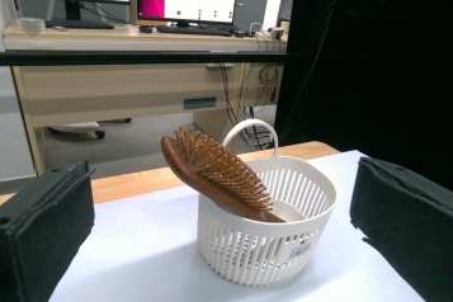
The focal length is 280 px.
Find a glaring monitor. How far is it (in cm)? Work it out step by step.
Location: (178, 13)
Edge pixels: (137, 13), (234, 13)
Span in the image = 234 - 137 = 97 px
True span ≈ 60.2 cm
Depth = focal length · true span / span in the image = 280 · 60.2 / 97 = 173.8 cm
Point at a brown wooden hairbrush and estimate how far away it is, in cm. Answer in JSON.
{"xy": [204, 164], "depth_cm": 23.4}
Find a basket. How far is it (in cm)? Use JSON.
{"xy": [256, 253], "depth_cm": 27.6}
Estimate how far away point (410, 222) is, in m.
0.07
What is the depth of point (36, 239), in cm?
6.2
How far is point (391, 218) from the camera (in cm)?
7.7
